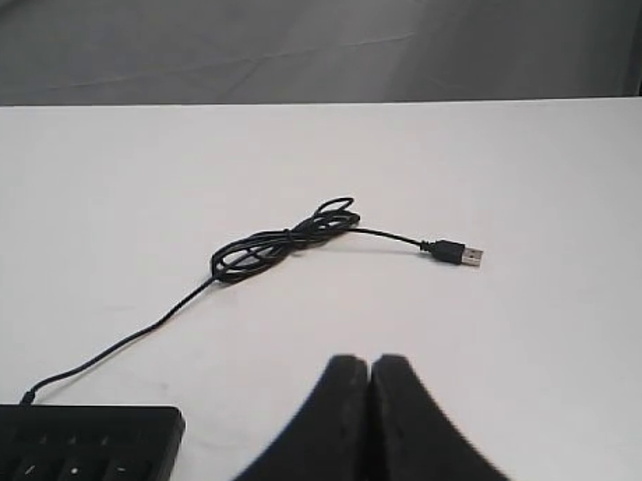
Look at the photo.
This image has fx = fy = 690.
The distance from the camera to point (x=237, y=405) minus the distance to point (x=339, y=444) comes out to 251 millimetres.
The segment joining point (x=420, y=420) and point (x=339, y=444) has a length of 13 millimetres.
From the viewpoint of this photo, point (x=359, y=137) is 572 millimetres away.
In this image, the depth of point (x=77, y=87) is roughly 1027 millimetres.
In terms of distance to the camera, between point (x=380, y=333) and point (x=528, y=439) the larger belongs to point (x=380, y=333).
